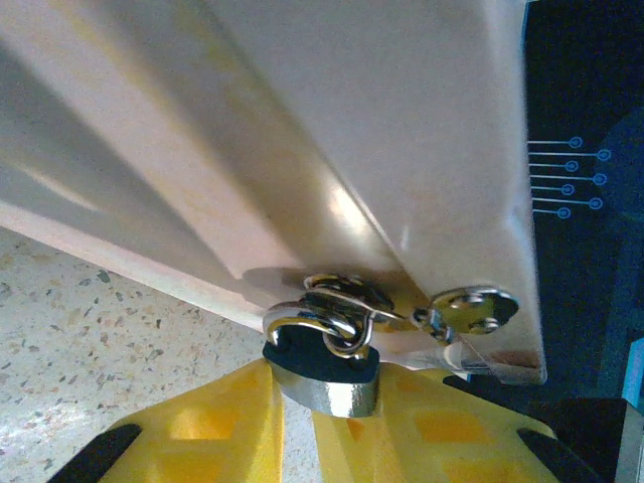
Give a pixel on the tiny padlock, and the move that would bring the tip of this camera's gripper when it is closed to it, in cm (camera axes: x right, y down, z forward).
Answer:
[324, 370], offset (-0.1, -0.8, -1.3)

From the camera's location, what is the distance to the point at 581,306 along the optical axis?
0.60 meters

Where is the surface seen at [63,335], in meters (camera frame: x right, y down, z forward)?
(-0.081, 0.030, 0.122)

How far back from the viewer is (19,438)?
0.12 metres

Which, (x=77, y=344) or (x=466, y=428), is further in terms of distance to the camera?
(x=77, y=344)

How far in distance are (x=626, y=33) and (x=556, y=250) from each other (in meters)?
0.33

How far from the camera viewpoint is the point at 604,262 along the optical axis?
0.58 m

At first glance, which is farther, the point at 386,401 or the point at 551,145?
the point at 551,145

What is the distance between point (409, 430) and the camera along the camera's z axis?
0.206ft

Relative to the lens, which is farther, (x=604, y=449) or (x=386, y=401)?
(x=604, y=449)

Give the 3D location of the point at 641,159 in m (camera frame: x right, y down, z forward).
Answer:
(0.463, -0.118, 0.562)

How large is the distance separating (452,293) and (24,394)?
0.13 m

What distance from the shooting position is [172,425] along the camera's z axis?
0.07 m

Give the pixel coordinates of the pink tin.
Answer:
(332, 141)

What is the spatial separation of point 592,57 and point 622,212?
245mm

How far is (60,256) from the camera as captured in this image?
0.12 metres

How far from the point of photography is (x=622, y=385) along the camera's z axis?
1.858ft

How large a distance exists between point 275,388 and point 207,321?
96mm

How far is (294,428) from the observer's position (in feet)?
0.77
